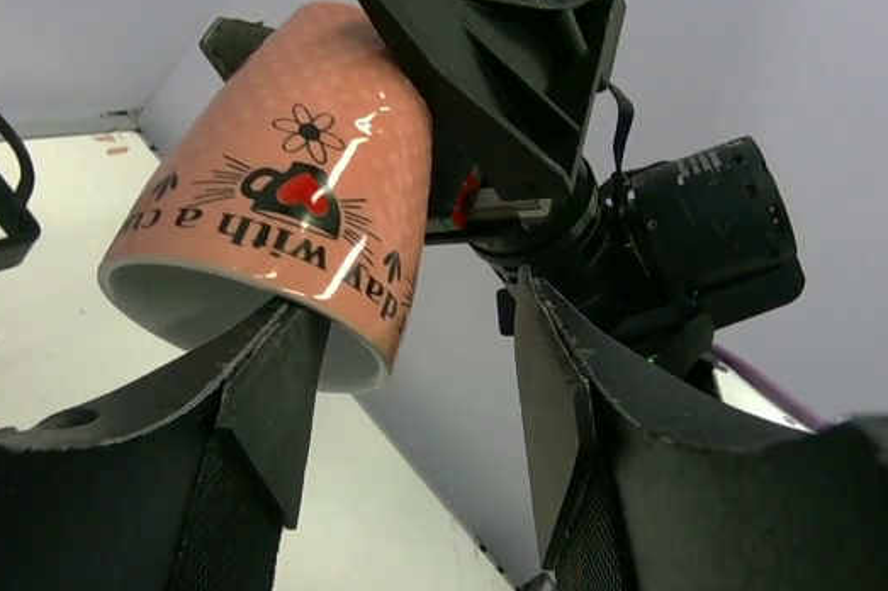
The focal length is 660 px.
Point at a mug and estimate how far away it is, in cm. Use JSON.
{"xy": [291, 194], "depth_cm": 13.3}
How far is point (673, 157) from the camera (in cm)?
63.3
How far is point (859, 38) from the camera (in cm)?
56.5
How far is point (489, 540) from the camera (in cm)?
76.5
